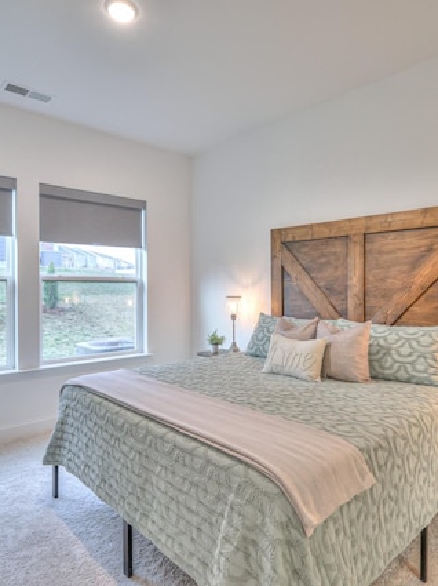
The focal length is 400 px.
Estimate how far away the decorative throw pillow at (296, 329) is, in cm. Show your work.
Endpoints: (275, 327), (316, 329)
Real size ≈ 30.5 cm
Size in pixels = √((316 − 275)² + (329 − 327)²) = 41 px
Depth = focal length × real size / size in pixels = 400 × 30.5 / 41 = 297.6 cm
